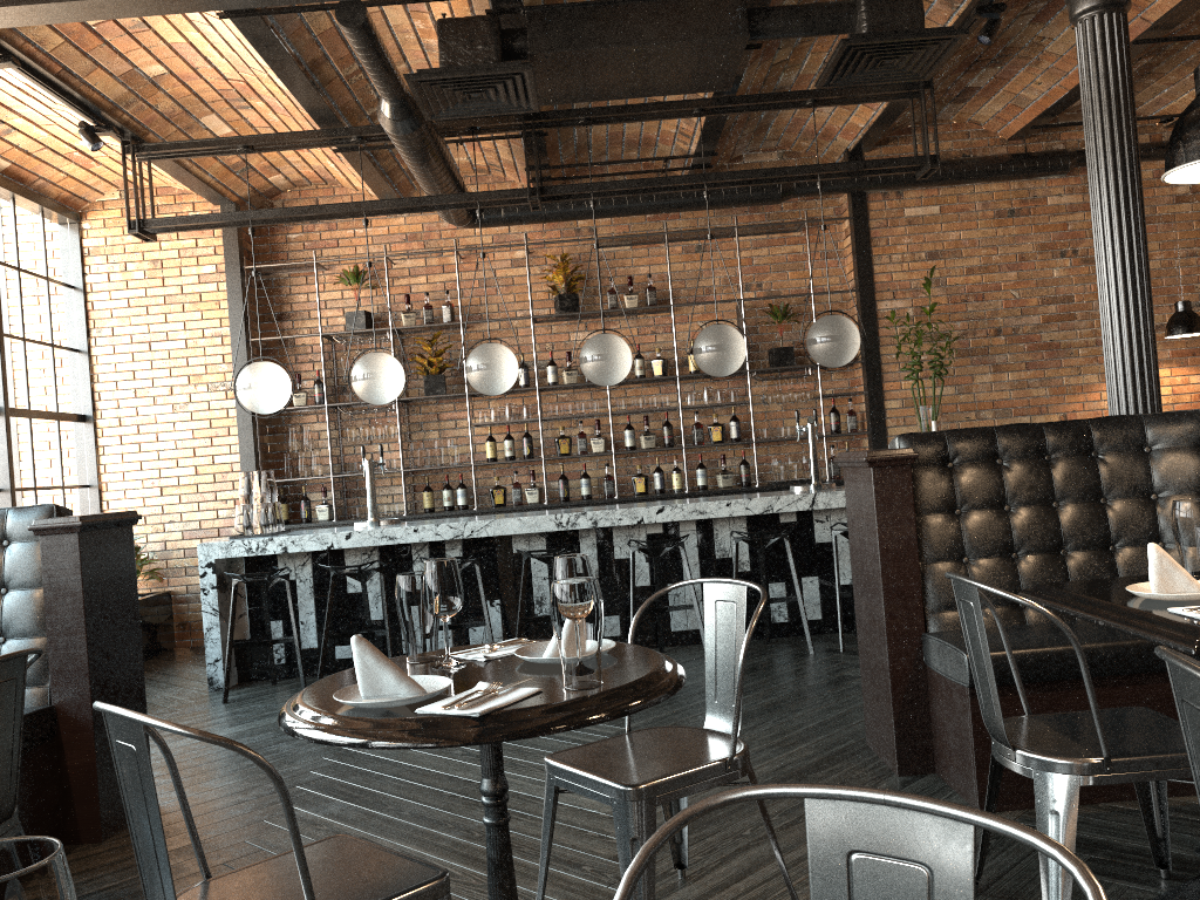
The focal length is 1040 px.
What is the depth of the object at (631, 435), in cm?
846.6
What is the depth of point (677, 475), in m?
8.415
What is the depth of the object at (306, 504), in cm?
842.1
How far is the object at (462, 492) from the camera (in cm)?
845.7
